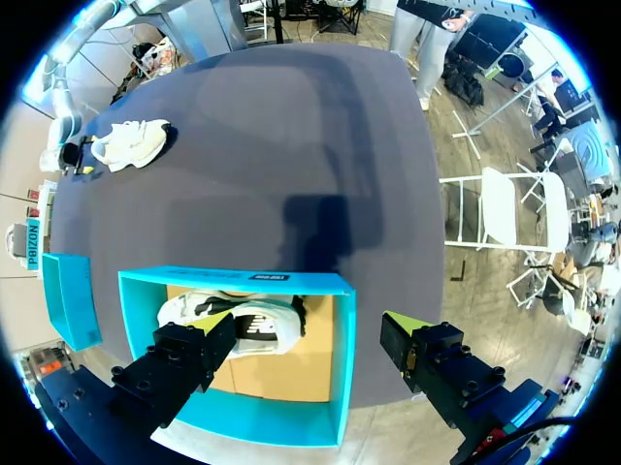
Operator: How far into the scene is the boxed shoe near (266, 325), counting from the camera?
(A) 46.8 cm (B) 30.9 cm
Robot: (B)
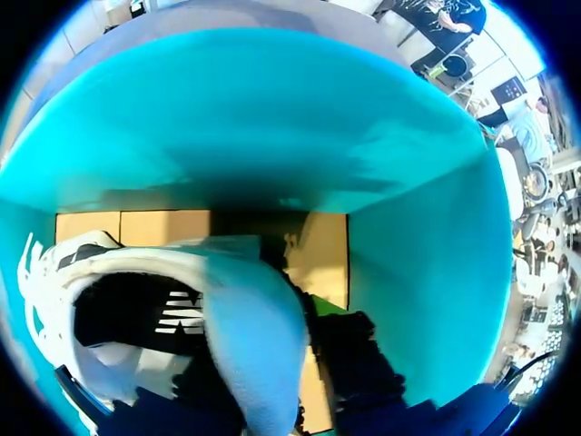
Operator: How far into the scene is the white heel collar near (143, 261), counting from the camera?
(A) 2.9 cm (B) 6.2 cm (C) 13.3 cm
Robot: (B)
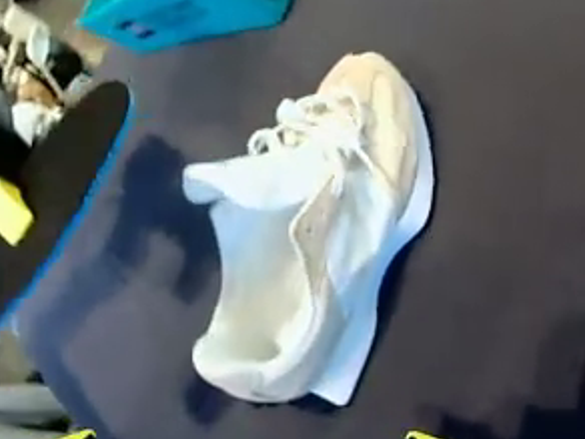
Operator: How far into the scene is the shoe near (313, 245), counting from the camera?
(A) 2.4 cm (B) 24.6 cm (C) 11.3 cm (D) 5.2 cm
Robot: (B)
